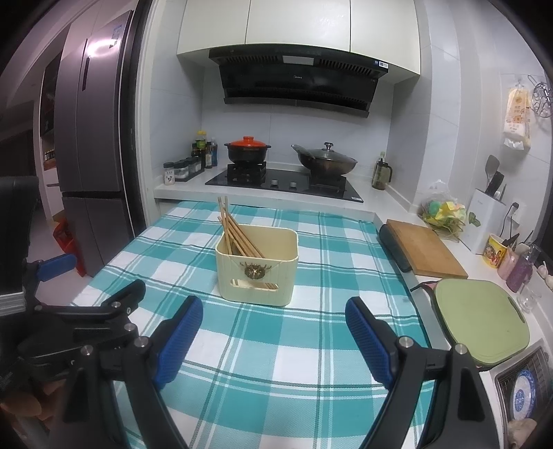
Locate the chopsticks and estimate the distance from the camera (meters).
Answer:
(235,231), 0.473 meters

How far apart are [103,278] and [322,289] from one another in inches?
22.89

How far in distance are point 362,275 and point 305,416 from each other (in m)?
0.402

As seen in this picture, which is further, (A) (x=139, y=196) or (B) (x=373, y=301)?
(A) (x=139, y=196)

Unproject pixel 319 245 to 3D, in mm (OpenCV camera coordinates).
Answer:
(149, 22, 663)

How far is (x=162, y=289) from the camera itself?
446 mm

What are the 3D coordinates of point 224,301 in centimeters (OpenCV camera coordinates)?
(-10.4, 13.6, 44.0)

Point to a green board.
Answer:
(478,319)

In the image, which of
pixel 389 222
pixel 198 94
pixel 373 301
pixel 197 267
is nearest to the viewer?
pixel 373 301

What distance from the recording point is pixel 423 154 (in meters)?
0.730

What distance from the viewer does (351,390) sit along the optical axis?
0.271 meters

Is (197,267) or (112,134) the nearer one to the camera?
(197,267)

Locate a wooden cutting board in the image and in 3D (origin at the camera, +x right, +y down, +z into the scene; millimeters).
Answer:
(423,247), at (471, 27, 543)

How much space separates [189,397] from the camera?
0.803 feet

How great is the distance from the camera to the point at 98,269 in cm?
123.2

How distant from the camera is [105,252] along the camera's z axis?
1104 mm

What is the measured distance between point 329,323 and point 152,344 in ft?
1.295

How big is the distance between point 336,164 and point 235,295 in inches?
30.61

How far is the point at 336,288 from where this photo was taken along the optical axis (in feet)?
1.619

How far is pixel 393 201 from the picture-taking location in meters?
0.991
